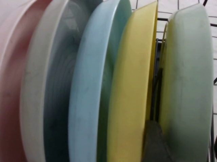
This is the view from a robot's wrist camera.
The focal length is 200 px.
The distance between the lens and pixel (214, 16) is 0.38 metres.
